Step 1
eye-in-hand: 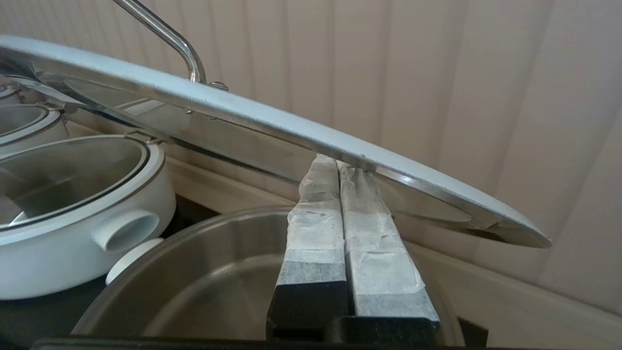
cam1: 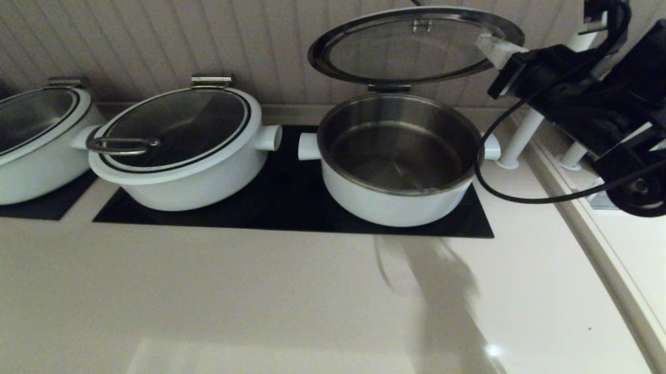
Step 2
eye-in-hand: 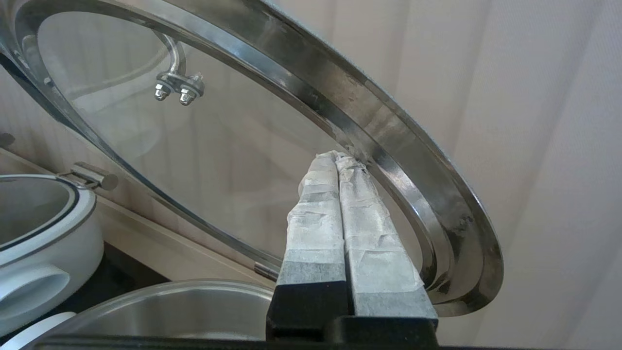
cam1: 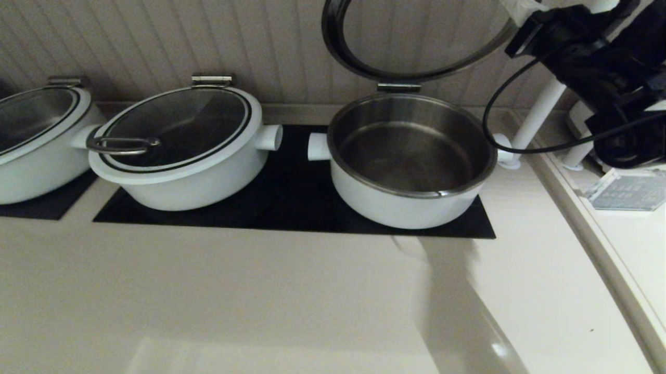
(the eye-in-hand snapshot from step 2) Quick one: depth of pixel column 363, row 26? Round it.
Around 33 centimeters.
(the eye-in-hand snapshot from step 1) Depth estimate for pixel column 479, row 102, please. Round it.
Looks like 34 centimeters.
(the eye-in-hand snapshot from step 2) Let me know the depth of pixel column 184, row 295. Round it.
It's 35 centimeters away.
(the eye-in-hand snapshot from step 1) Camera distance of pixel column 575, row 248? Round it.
35 centimeters.
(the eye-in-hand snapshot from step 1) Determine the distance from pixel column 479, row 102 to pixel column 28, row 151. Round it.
I'd say 77 centimeters.
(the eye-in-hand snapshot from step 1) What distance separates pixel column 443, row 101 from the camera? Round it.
Roughly 36 centimeters from the viewpoint.
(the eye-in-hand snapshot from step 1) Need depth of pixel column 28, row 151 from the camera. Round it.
58 centimeters.
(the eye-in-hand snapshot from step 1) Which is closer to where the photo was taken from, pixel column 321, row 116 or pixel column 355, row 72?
Pixel column 355, row 72.
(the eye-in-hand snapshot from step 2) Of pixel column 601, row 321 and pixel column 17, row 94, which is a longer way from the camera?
Pixel column 17, row 94 is the more distant one.
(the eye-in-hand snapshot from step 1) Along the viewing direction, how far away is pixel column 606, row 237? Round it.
About 33 centimeters.
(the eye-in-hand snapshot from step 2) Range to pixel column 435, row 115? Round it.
Pixel column 435, row 115 sits about 32 centimeters away.
